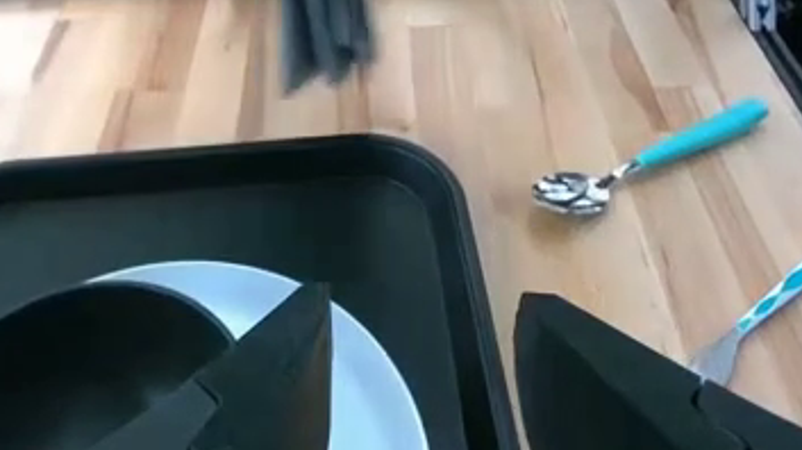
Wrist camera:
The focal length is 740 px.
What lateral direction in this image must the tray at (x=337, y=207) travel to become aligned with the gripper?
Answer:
right
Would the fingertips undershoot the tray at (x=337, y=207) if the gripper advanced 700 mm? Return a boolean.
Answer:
false
